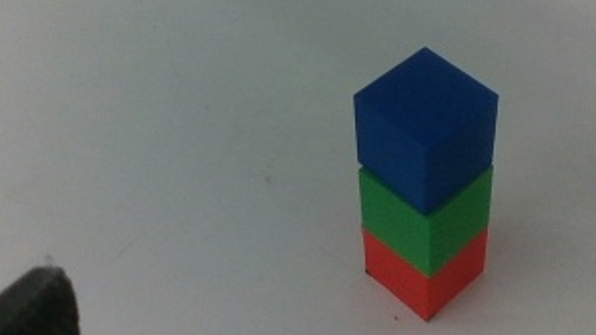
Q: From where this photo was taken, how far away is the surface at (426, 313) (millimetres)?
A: about 513 mm
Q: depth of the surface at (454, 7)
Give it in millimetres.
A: about 699 mm
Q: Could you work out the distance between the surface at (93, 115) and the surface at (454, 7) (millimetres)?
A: about 287 mm
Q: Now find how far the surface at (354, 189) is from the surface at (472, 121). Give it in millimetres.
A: about 179 mm
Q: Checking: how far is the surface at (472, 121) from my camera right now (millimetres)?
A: about 415 mm
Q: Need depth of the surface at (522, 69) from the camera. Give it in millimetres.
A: about 648 mm
